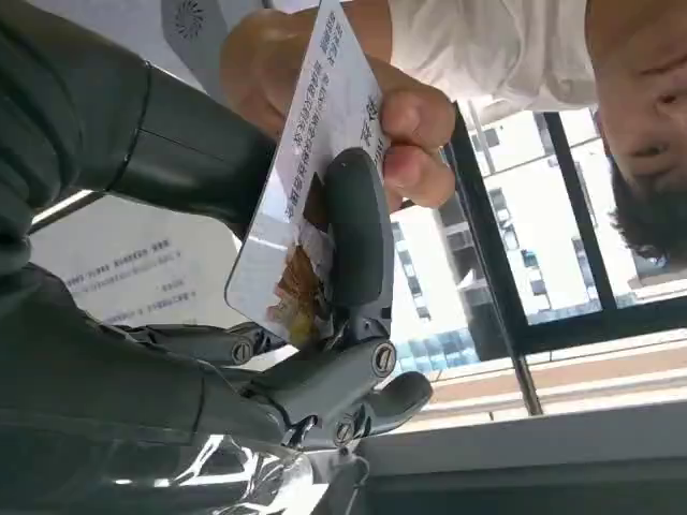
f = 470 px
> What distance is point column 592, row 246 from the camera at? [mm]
Somewhere near 2748mm.
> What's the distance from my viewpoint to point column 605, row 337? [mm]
The depth is 2781mm.
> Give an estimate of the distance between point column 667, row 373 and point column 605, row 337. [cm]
Somewhere around 42.1cm.
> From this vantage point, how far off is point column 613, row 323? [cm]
Approximately 275.5cm.
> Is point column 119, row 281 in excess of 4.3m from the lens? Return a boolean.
False
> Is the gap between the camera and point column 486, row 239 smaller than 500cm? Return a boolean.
True
